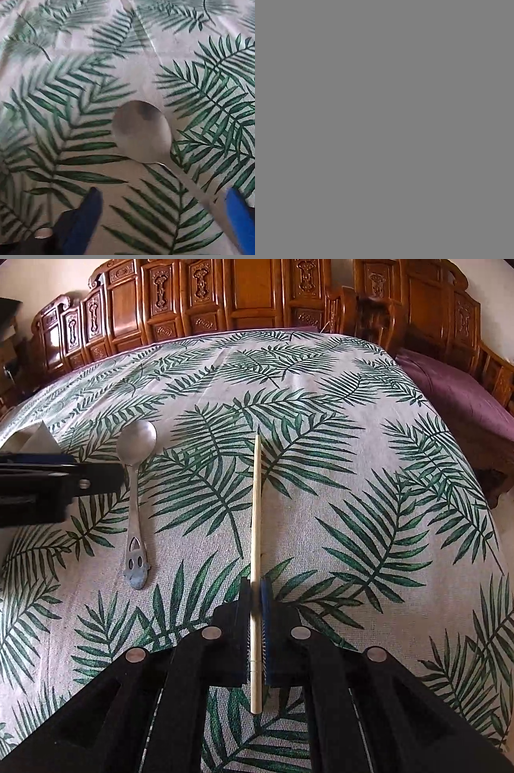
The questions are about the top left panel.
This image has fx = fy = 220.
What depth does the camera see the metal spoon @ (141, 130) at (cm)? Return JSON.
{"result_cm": 15.7}

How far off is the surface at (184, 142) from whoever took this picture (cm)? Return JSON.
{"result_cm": 16.2}

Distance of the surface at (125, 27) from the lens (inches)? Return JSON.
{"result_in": 9.7}

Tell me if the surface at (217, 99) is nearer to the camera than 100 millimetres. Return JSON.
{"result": false}

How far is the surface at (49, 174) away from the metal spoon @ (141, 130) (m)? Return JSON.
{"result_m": 0.080}

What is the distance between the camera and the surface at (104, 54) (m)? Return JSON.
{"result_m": 0.222}

